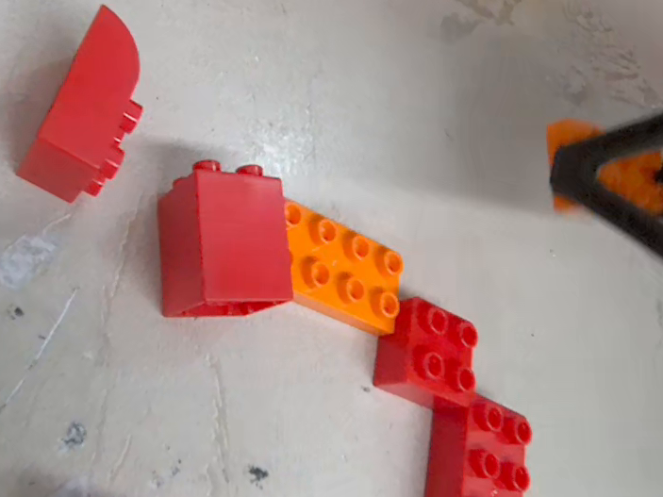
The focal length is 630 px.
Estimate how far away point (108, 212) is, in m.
0.211
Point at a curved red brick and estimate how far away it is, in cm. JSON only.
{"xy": [84, 106], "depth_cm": 18.2}
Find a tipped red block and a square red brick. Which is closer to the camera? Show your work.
Tipped red block: at (221, 242), depth ≈ 19.3 cm
Square red brick: at (428, 351), depth ≈ 23.3 cm
Depths: 19.3 < 23.3
Closer to the camera: tipped red block
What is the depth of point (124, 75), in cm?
19.1
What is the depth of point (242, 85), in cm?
25.3
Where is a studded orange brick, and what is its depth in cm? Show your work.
Pixel: (343, 266)
Opposite edges: (321, 312), (355, 231)
Span in pixels = √((355 − 321)² + (312 − 231)²) = 88 px
True span ≈ 3.3 cm
Depth = focal length × true span ÷ span in pixels = 630 × 3.3 ÷ 88 = 23.6 cm
